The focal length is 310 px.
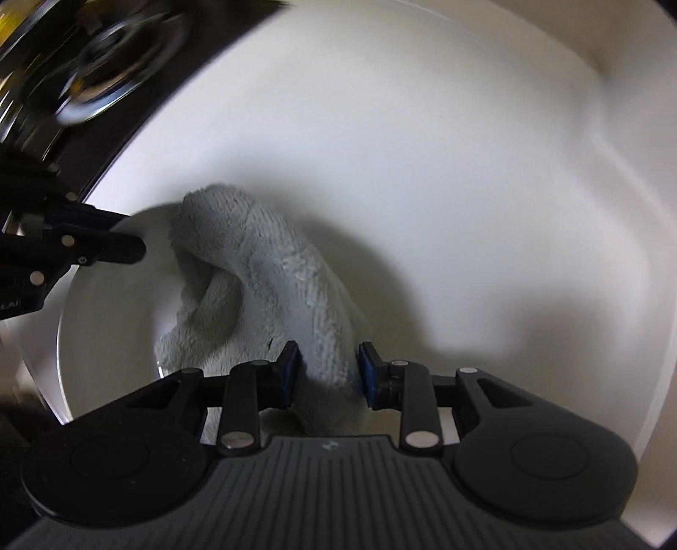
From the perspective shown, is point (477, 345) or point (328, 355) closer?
point (328, 355)

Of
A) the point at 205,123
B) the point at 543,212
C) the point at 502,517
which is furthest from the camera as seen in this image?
the point at 205,123

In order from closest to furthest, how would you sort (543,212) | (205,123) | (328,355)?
(328,355) → (543,212) → (205,123)

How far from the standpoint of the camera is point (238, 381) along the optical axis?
8.1 cm

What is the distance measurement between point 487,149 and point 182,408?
244 millimetres

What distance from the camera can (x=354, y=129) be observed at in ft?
0.78

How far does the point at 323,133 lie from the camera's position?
23.9 centimetres

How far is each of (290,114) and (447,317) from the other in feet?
0.68

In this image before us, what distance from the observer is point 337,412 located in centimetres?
10.3

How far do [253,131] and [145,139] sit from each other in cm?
12.4

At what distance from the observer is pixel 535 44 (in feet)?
0.72

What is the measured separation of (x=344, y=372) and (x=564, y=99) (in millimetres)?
316

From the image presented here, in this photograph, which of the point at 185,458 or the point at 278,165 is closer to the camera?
the point at 185,458

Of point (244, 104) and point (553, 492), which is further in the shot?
point (244, 104)

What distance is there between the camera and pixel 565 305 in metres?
0.17

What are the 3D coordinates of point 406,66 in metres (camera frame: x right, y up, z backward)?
(0.071, 0.195, -0.242)

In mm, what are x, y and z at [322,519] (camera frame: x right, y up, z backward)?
(-1, -38, -38)

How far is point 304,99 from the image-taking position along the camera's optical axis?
25.3 centimetres

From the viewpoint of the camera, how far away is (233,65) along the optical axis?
27.8 cm

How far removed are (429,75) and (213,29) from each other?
0.28 metres

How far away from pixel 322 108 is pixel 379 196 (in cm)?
10.1

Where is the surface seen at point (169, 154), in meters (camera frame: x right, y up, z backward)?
(-0.151, 0.114, -0.256)

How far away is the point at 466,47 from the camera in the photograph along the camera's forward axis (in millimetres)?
235
